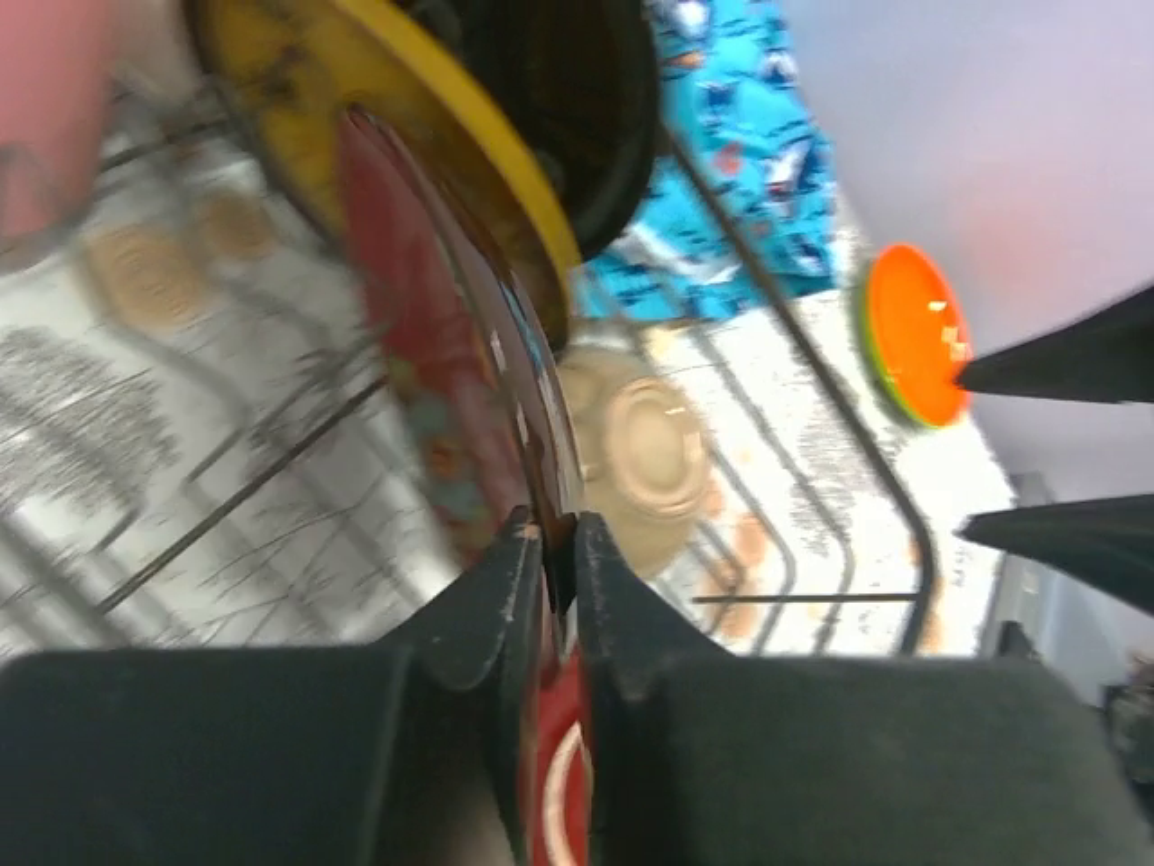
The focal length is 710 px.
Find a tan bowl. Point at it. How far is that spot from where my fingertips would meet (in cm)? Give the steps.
Where the fingertips would meet: pixel (556, 525), depth ≈ 14.9 cm
Tan bowl: pixel (639, 432), depth ≈ 26.1 cm
Forward = object depth - fingertip depth = 26.1 - 14.9 = 11.2 cm
Right of the fingertips ≈ 2.9 cm
Down from the fingertips ≈ -2.1 cm
Distance = √(forward² + right² + down²) = √(11.2² + 2.9² + (-2.1)²) = 11.8 cm
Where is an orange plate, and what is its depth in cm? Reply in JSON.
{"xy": [920, 334], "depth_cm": 57.1}
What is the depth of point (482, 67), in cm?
25.6
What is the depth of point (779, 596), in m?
0.42
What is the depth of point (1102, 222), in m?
0.55
